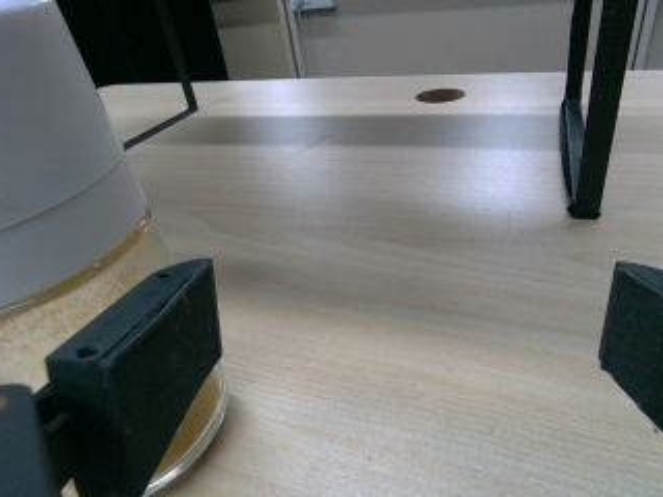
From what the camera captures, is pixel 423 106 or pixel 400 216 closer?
pixel 400 216

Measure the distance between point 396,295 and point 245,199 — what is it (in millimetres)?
181

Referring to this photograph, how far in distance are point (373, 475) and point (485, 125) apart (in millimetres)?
384

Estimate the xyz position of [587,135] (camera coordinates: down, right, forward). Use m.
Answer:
(-0.068, 0.153, 0.258)

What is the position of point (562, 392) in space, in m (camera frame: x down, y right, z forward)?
(0.060, 0.095, 0.178)

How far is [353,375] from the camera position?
0.669 ft

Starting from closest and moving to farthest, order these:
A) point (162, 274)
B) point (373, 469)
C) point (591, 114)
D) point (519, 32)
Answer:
point (162, 274)
point (373, 469)
point (591, 114)
point (519, 32)

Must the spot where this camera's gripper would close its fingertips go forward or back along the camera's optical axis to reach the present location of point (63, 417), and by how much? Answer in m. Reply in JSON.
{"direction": "back", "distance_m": 0.051}

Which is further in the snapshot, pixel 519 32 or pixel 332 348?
pixel 519 32

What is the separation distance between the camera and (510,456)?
16.0cm

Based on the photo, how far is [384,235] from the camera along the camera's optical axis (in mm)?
301

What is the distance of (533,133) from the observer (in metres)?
0.416

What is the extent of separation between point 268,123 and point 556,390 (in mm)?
455

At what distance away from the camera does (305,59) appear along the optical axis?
1814 mm

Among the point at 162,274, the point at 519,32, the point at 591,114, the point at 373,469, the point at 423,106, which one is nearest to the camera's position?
the point at 162,274

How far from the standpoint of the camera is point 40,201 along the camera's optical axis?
4.76 inches

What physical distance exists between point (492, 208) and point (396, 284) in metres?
0.107

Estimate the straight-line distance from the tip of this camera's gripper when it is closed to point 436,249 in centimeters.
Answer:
17.3

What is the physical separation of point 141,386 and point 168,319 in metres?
0.011

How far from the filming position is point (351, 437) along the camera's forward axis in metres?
0.178

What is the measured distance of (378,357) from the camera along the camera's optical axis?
0.210 m

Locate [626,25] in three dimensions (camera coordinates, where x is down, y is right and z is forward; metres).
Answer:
(-0.118, 0.156, 0.224)

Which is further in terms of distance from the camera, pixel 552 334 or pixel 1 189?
pixel 552 334

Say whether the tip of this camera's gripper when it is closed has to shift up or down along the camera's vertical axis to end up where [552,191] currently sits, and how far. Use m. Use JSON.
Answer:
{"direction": "up", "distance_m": 0.049}

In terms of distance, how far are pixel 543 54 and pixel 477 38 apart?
0.214 m

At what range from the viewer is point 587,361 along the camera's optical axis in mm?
189

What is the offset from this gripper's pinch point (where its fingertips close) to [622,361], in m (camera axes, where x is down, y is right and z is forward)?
(0.016, 0.040, -0.027)
